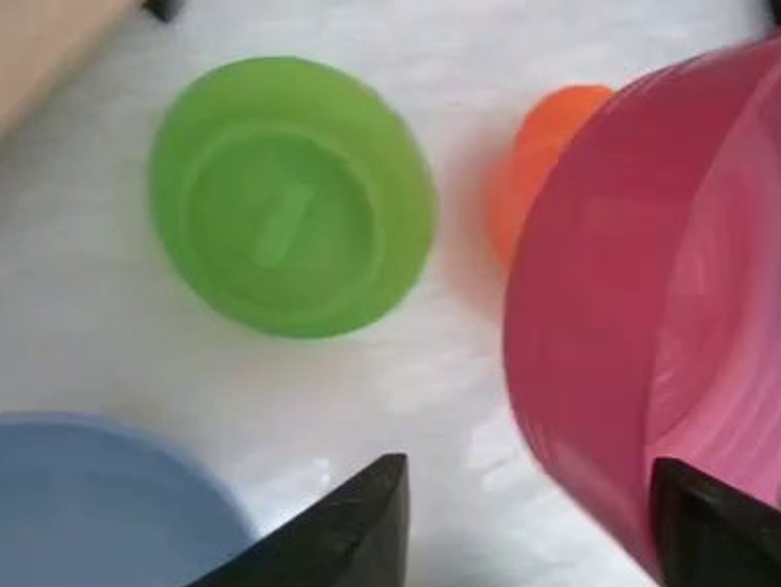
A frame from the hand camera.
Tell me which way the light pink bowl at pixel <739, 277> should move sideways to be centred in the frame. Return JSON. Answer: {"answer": "left"}
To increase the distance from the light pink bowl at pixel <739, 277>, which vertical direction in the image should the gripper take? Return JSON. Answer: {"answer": "down"}
